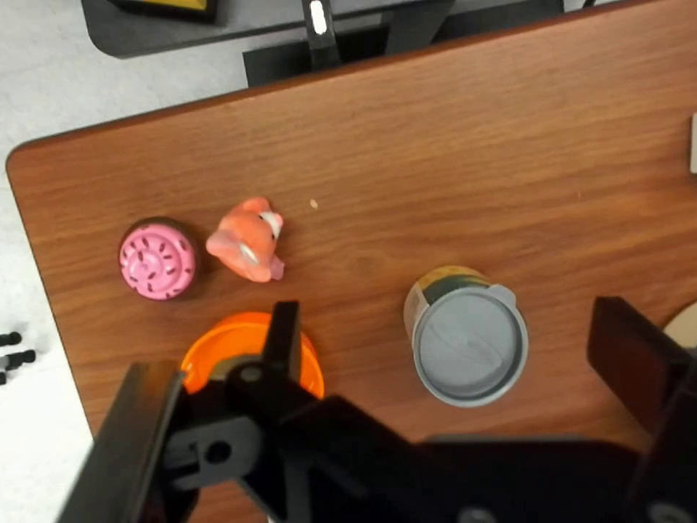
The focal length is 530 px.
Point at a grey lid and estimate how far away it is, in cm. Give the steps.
Location: (470, 340)
Opposite edges: (466, 288), (476, 406)
Size in the image = √((476 - 466)² + (406 - 288)²) = 118 px
Real size ≈ 6.8 cm
Depth = focal length × real size / size in the image = 530 × 6.8 / 118 = 30.5 cm
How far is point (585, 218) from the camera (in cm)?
34.8
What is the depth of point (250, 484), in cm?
11.3
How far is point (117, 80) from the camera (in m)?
1.078
